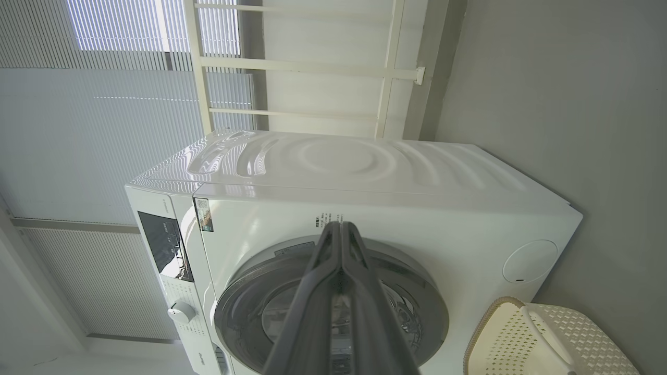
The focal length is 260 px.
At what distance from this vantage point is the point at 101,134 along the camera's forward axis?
1.217m

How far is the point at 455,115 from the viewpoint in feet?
2.893

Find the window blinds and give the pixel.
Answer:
(119, 47)

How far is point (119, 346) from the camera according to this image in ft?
6.150

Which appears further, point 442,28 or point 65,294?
point 65,294

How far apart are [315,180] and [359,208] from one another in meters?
0.104

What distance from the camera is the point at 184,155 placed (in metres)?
0.508

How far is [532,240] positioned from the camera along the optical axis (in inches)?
16.93

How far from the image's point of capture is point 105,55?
1.075 m

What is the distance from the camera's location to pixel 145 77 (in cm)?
111.5

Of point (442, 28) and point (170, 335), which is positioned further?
point (170, 335)

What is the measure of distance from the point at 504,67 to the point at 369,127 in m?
0.583

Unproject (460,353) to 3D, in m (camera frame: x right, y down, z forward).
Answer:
(0.294, 0.386, 0.575)

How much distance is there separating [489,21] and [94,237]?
2.183m

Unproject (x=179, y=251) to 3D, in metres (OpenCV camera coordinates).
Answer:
(-0.273, 0.118, 0.448)

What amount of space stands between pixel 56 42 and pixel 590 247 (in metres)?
1.925

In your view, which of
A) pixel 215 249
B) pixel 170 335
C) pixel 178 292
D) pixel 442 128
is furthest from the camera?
pixel 170 335

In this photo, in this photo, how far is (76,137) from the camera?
1.223 metres
